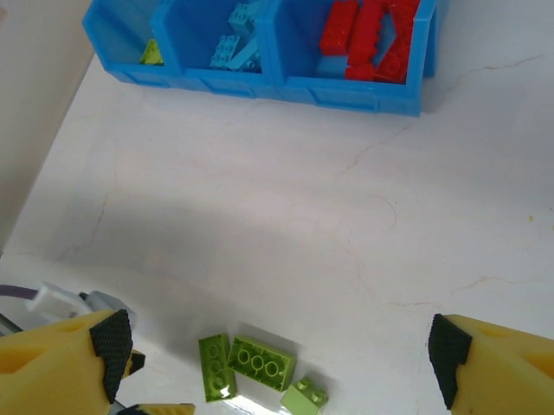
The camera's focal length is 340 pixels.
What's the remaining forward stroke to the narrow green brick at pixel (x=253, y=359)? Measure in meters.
~0.160 m
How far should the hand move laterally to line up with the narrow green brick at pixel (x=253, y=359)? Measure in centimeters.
left 2.5 cm
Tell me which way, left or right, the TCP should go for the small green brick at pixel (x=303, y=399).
right
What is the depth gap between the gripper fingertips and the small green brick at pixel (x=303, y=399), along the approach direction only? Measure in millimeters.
~118 mm
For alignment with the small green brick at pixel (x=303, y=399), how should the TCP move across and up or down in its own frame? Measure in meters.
right 0.022 m, down 0.209 m
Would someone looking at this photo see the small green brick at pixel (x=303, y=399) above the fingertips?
no
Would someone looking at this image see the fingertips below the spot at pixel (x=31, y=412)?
no
